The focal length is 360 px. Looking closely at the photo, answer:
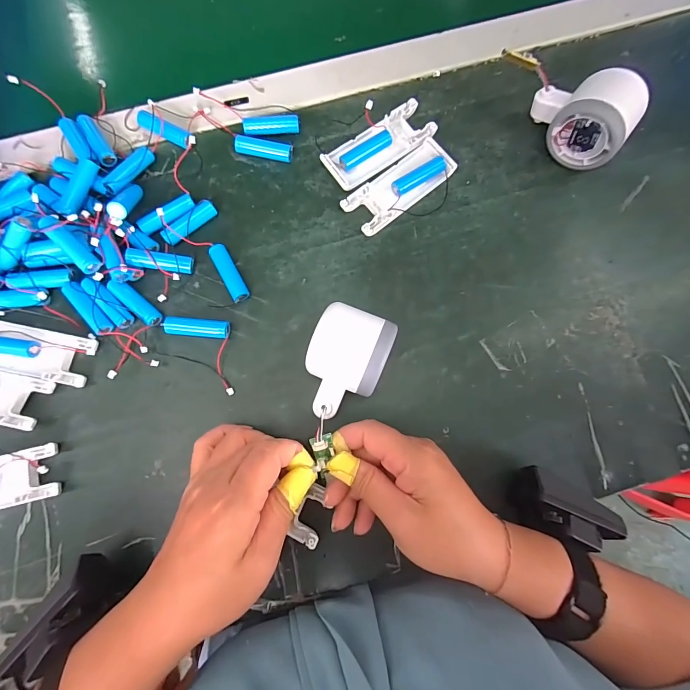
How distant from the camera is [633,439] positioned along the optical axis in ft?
0.97

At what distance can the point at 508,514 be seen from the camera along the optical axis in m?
0.28

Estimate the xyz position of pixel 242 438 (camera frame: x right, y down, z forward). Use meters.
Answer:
(-0.072, 0.065, 0.254)

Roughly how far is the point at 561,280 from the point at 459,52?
244 mm

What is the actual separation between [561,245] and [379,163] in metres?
0.18

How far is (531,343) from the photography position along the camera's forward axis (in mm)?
310

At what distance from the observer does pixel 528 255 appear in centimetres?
32.2

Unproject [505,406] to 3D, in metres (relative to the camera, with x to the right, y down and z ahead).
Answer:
(0.133, 0.051, 0.301)

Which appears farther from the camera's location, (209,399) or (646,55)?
(646,55)

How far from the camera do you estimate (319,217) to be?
0.33 meters

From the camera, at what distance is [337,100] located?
1.136 feet

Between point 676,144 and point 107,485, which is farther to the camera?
point 676,144

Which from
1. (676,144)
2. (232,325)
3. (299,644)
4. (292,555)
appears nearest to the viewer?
(299,644)

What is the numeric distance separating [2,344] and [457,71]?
47.2cm

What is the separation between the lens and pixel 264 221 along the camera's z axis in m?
0.33

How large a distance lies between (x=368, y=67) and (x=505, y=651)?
18.48 inches

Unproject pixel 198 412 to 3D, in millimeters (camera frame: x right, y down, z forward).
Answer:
(-119, 55, 296)

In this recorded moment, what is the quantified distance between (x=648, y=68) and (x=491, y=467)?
416 mm

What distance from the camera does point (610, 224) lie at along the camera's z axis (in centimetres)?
33.0

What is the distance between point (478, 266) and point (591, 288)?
3.98 inches

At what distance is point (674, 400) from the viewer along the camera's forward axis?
0.30 metres

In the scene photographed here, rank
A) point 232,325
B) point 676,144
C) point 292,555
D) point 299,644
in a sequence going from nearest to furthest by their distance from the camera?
point 299,644
point 292,555
point 232,325
point 676,144

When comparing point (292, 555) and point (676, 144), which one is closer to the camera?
point (292, 555)
